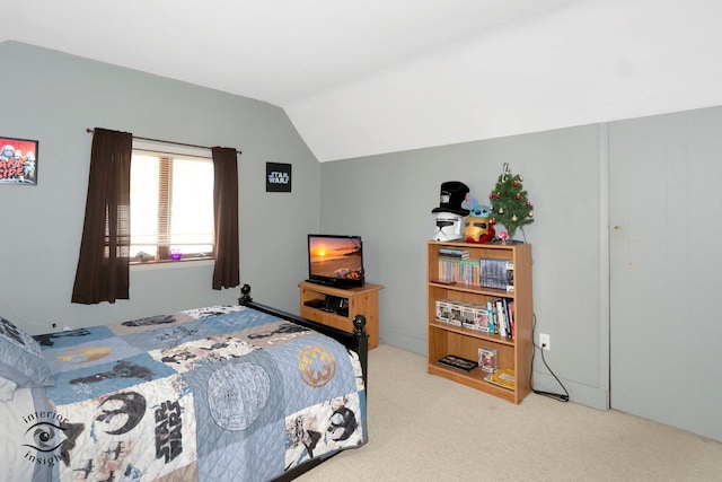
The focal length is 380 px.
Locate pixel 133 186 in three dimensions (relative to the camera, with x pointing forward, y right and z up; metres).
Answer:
(3.58, -2.12, 0.50)

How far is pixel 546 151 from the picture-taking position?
3.11 metres

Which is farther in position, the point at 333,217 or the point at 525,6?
the point at 333,217

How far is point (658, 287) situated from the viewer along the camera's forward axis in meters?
2.63

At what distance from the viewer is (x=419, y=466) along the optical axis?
2182 mm

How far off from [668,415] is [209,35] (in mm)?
4147

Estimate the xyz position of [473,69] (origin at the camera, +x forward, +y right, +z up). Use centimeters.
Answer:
(300, 88, 134)

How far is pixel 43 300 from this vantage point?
3092 mm

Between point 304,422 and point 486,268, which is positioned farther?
point 486,268

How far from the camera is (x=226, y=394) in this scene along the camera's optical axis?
182 cm

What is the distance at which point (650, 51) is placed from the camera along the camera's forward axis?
233cm

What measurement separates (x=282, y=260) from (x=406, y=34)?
286cm

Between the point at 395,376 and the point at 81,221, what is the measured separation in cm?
302

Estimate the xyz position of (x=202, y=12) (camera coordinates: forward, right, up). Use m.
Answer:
(2.46, -1.01, 1.46)

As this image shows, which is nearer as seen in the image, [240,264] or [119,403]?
[119,403]

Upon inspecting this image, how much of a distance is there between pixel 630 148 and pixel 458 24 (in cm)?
149

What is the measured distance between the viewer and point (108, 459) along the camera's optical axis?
1.51m

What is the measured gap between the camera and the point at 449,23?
2.54m

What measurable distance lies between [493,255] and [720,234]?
1.48 meters

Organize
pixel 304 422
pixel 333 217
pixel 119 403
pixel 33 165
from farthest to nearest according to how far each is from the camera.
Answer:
pixel 333 217, pixel 33 165, pixel 304 422, pixel 119 403

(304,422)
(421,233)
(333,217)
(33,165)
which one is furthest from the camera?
(333,217)

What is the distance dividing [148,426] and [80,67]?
3101mm

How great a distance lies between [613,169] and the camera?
2801mm
